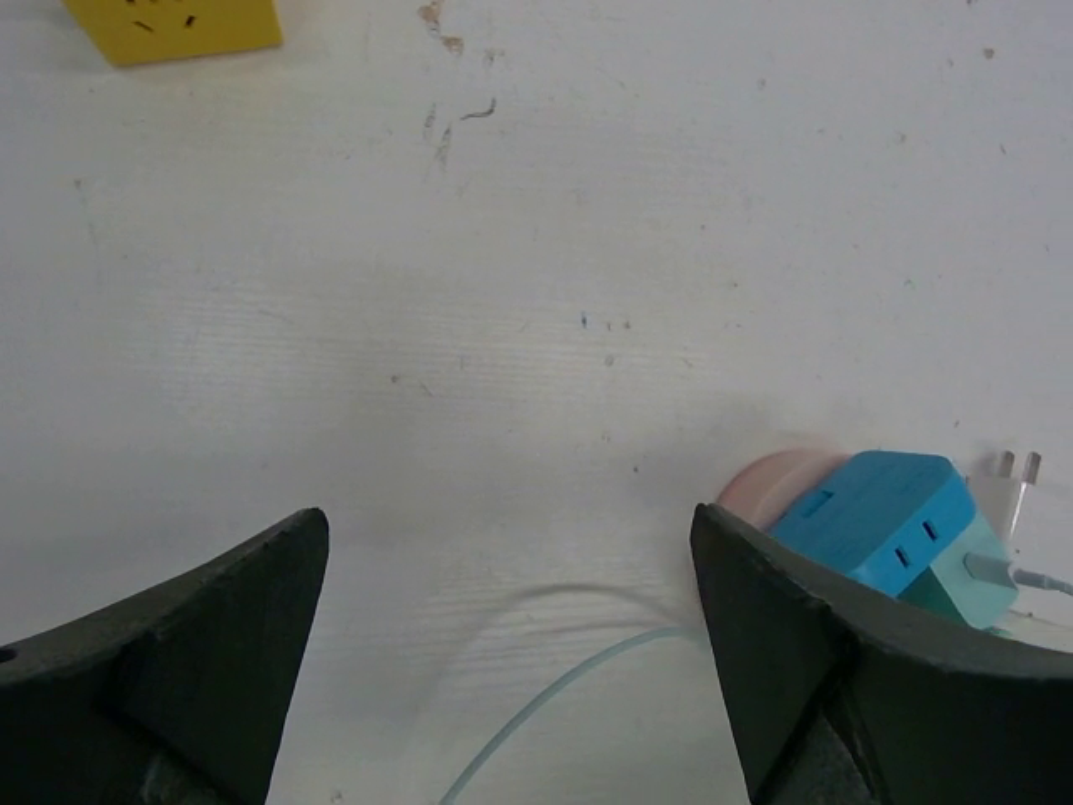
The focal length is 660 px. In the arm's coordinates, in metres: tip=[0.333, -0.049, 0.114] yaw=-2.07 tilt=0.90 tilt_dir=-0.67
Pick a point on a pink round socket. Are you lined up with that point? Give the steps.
Pink round socket: at (777, 478)
Where the gripper would land if lowered straight down: (463, 483)
Error right in the picture: about 0.135 m
Error up in the picture: about -0.001 m
Picture right, in the arm's axes = (cos(yaw), sin(yaw)) = (cos(-2.07), sin(-2.07)) = (-0.479, -0.878)
Picture up, in the arm's axes = (-sin(yaw), cos(yaw)) = (0.878, -0.479)
Move = error right * picture right + error up * picture up = 0.135 * (-0.479, -0.878) + (-0.001) * (0.878, -0.479) = (-0.066, -0.118) m
Target = tip + move = (0.333, -0.049) + (-0.066, -0.118) = (0.267, -0.167) m
Distance to move = sqrt((-0.066)^2 + (-0.118)^2) = 0.135 m
Lined up (within 0.02 m)? 0.135 >= 0.02, so no
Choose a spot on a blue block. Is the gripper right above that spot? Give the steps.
Blue block: at (889, 510)
Where the gripper would land if lowered straight down: (463, 483)
Error right in the picture: about 0.137 m
Error up in the picture: about -0.007 m
Picture right, in the arm's axes = (cos(yaw), sin(yaw)) = (cos(-2.07), sin(-2.07)) = (-0.479, -0.878)
Picture up, in the arm's axes = (-sin(yaw), cos(yaw)) = (0.878, -0.479)
Move = error right * picture right + error up * picture up = 0.137 * (-0.479, -0.878) + (-0.007) * (0.878, -0.479) = (-0.072, -0.117) m
Target = tip + move = (0.333, -0.049) + (-0.072, -0.117) = (0.261, -0.166) m
Distance to move = sqrt((-0.072)^2 + (-0.117)^2) = 0.137 m
Lined up (within 0.02 m)? 0.137 >= 0.02, so no
